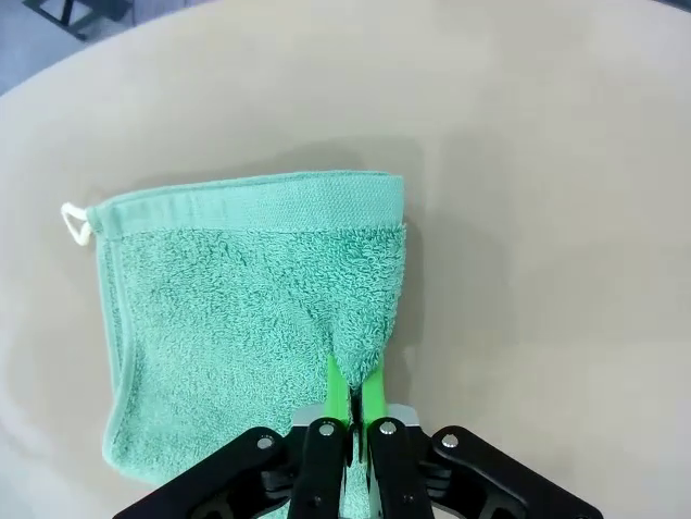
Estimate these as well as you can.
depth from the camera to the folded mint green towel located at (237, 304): 0.16 metres
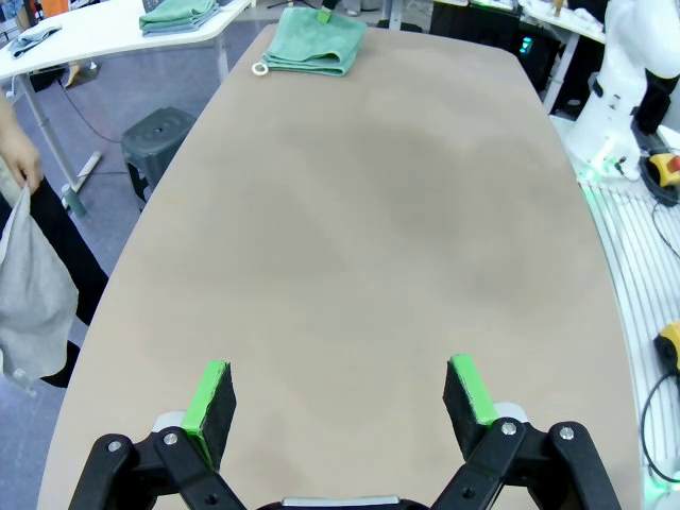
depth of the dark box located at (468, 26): 1.53 metres
